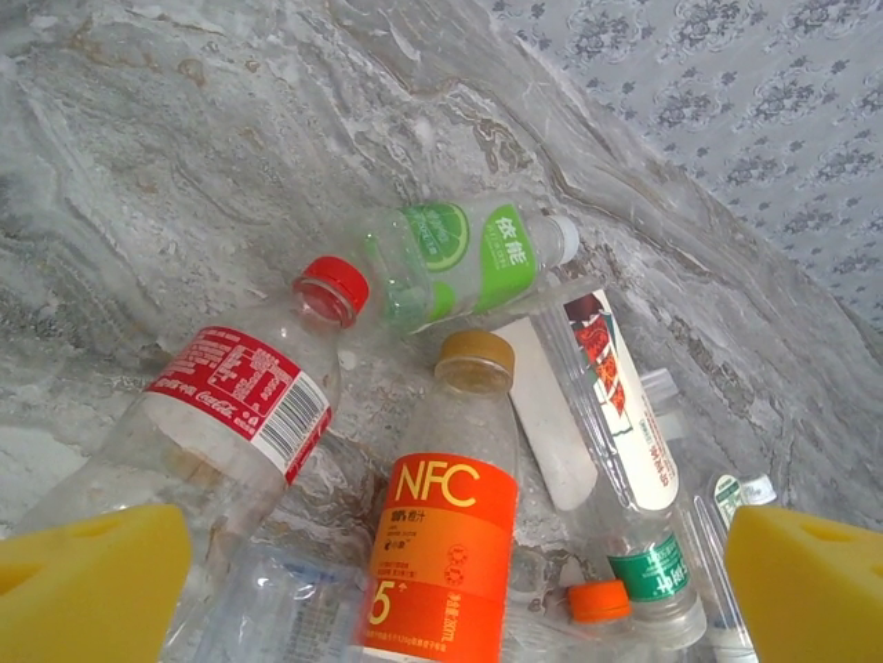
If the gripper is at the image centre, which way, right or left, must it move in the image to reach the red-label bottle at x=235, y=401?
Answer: left
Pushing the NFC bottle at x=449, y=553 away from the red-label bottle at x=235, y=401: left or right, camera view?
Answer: right
